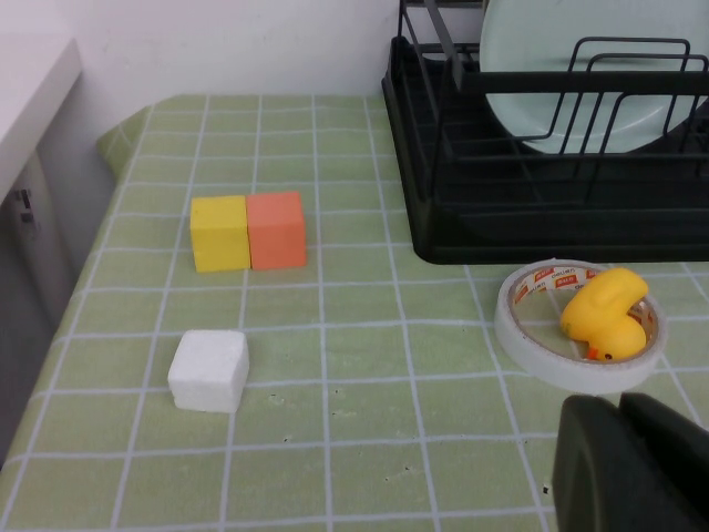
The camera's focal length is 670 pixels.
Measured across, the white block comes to four centimetres.
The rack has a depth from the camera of forty-eight centimetres.
